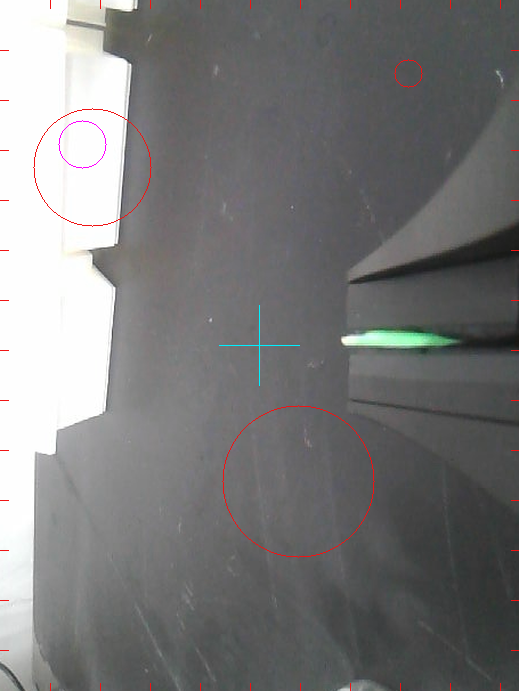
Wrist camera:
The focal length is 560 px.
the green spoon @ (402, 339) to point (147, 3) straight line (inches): 13.4
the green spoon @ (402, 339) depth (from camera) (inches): 3.7
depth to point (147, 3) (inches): 13.7
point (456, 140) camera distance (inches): 8.0
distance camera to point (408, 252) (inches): 3.4
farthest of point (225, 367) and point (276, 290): point (225, 367)
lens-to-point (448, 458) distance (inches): 3.1
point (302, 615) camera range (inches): 12.6
